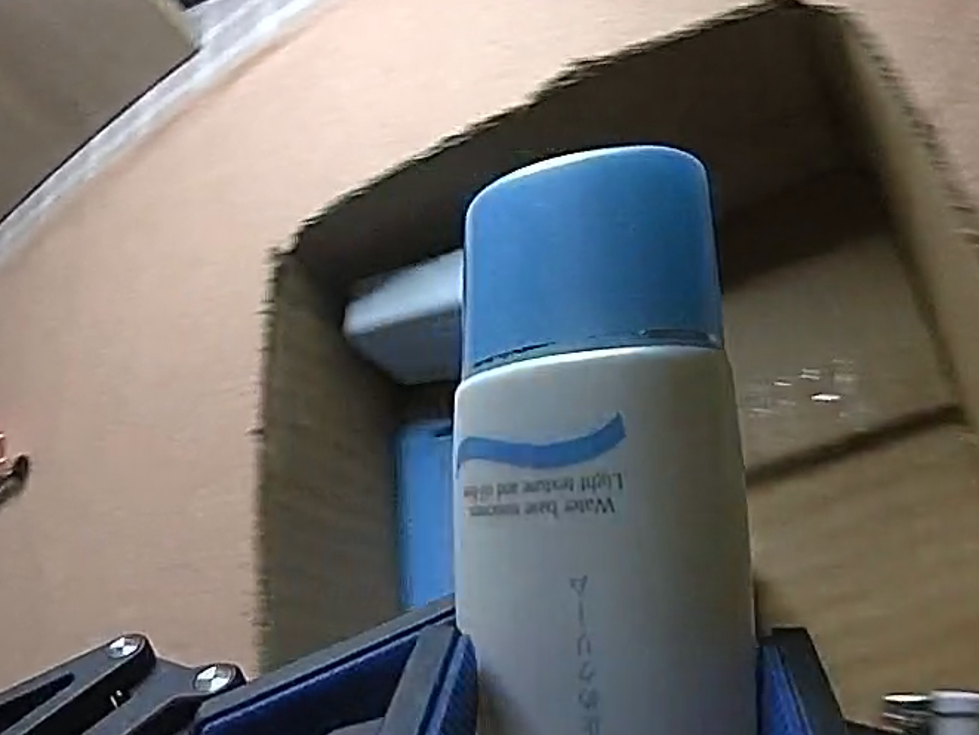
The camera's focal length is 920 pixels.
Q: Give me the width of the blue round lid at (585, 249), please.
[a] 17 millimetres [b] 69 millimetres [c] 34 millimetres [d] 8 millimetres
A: c
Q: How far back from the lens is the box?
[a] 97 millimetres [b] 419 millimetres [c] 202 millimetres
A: c
